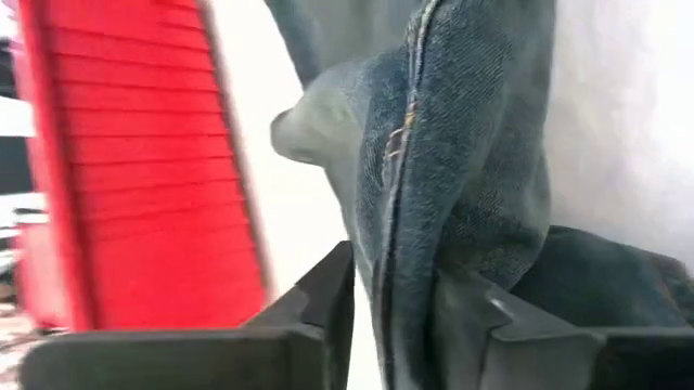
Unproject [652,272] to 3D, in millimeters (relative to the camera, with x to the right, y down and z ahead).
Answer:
(120, 29, 138)

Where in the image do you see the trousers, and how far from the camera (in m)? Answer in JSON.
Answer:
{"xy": [411, 232], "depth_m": 0.081}

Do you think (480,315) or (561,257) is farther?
(561,257)

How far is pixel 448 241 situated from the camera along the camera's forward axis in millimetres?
100

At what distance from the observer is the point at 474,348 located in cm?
6.3

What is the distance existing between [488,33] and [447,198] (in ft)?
0.134

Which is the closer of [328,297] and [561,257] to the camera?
[328,297]

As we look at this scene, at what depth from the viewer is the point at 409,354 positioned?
84 millimetres

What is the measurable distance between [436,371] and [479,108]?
0.064 meters

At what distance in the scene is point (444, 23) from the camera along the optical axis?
0.254ft

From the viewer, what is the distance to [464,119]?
0.083 m

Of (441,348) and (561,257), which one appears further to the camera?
(561,257)

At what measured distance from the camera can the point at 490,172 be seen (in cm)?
10.6

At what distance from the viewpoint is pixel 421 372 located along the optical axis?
0.279ft

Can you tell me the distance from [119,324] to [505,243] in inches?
13.63

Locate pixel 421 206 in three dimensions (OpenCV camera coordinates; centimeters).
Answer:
(1.6, 0.2, 8.1)

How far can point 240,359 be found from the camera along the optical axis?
0.036 m

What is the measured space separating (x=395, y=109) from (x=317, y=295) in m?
0.047
